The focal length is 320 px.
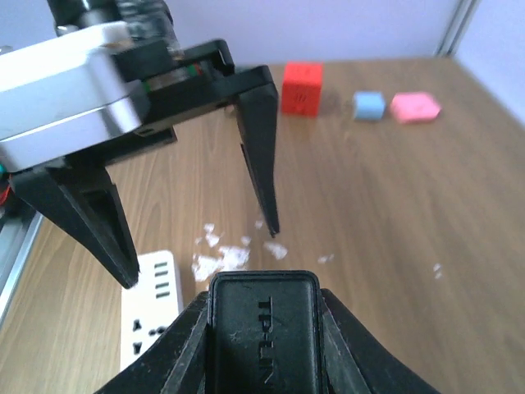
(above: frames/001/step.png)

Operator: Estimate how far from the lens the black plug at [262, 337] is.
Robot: 7 cm
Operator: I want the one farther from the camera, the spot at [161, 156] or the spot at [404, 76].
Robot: The spot at [404, 76]
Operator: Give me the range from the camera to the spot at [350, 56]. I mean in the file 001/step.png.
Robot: 69 cm
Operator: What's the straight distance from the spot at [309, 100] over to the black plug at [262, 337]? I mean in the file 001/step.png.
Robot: 47 cm
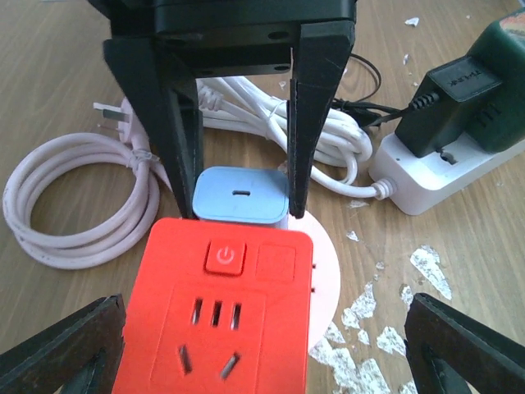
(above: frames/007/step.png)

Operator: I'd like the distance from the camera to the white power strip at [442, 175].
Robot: 19 cm
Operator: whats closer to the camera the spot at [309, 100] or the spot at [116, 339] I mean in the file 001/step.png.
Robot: The spot at [116, 339]
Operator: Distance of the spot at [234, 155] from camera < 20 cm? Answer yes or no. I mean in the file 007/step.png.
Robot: No
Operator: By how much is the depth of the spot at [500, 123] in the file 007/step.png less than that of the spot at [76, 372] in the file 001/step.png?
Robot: 9 cm
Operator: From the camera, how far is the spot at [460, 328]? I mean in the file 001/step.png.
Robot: 30 cm
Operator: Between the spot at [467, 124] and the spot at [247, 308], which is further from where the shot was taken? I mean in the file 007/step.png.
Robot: The spot at [467, 124]
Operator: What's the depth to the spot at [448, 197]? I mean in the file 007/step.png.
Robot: 22 cm
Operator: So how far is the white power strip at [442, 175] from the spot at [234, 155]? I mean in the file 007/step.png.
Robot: 14 cm
